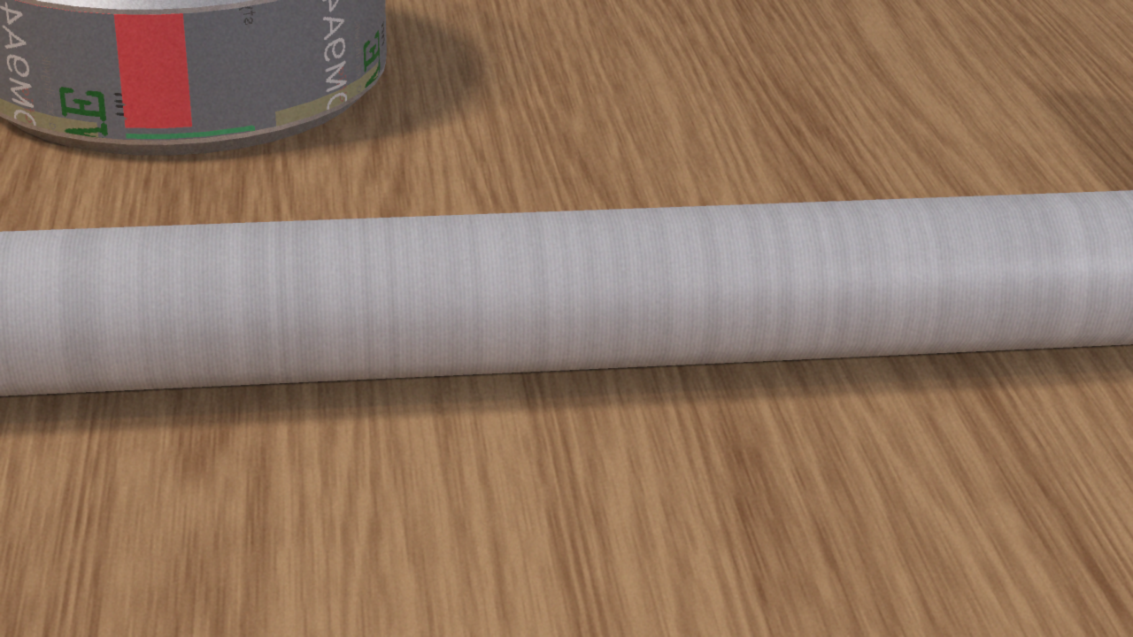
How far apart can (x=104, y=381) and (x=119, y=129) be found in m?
0.093

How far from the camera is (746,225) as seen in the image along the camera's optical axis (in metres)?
0.297

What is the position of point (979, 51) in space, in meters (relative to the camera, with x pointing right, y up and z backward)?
(0.091, 0.059, -0.431)

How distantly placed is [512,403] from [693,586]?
52mm

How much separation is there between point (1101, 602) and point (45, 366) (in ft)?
0.499

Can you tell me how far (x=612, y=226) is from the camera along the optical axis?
295mm

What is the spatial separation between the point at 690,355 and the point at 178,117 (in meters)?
0.123

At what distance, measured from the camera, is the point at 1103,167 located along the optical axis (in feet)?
1.242

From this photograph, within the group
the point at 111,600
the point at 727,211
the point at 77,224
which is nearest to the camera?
the point at 111,600

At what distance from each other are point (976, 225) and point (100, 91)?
0.545 feet

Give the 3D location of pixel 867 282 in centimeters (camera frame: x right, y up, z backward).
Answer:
(4.5, 0.5, -29.5)

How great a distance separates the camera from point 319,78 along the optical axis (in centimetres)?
37.9

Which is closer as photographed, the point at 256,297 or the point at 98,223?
the point at 256,297

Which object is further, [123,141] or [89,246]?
[123,141]

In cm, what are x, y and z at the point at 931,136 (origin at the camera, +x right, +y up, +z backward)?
(7.3, 3.6, -39.0)

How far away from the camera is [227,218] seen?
1.156 ft

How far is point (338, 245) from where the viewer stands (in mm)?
289

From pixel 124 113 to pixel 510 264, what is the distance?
0.366 ft

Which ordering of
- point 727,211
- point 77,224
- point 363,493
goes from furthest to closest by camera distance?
point 77,224 → point 727,211 → point 363,493

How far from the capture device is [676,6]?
1.487ft

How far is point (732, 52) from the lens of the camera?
0.428 m

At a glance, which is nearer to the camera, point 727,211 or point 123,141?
point 727,211

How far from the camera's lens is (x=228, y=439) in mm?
288
